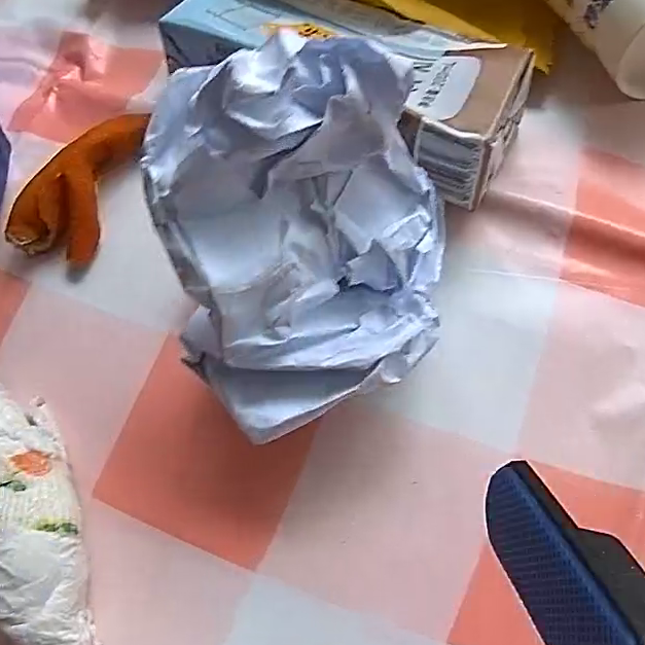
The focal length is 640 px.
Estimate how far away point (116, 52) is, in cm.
25.6
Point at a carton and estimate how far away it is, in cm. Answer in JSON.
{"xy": [469, 117], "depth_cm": 16.6}
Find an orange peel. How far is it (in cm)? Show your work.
Pixel: (68, 194)
Edge pixels: (44, 255), (98, 122)
Apparent span = √((98 - 44)² + (255 - 122)²) = 144 px
Real span ≈ 5.2 cm
Distance from the camera = focal length · real span / apparent span = 640 · 5.2 / 144 = 23.1 cm
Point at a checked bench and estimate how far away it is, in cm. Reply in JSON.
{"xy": [335, 549], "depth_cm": 16.4}
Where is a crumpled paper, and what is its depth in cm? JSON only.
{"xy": [295, 229], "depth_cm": 13.8}
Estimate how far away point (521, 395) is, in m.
0.170
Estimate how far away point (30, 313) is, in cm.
21.4
